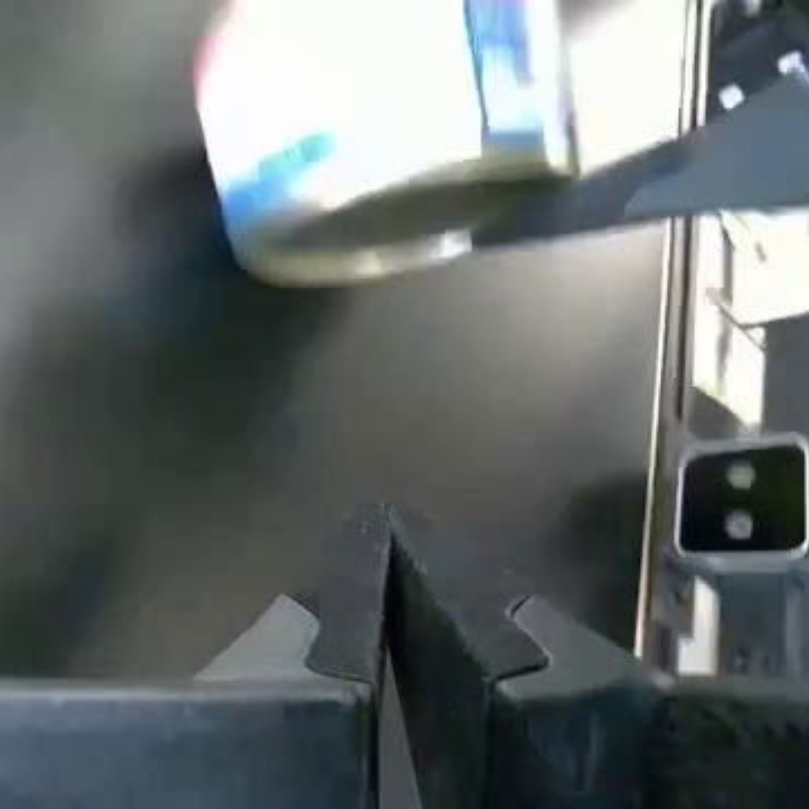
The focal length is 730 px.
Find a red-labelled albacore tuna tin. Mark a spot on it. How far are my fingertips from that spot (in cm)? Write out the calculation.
Where the fingertips would meet: at (391, 538), depth ~ 11.0 cm
Red-labelled albacore tuna tin: at (387, 104), depth ~ 12.6 cm
Ahead = object depth - fingertip depth = 12.6 - 11.0 = 1.6 cm
Right of the fingertips ~ 0.1 cm
Down from the fingertips ~ -7.2 cm
Total distance = sqrt(ahead**2 + right**2 + down**2) = sqrt(1.6**2 + 0.1**2 + (-7.2)**2) = 7.4 cm
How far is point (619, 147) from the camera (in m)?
0.306
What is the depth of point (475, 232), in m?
0.162
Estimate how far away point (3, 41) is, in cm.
16.2
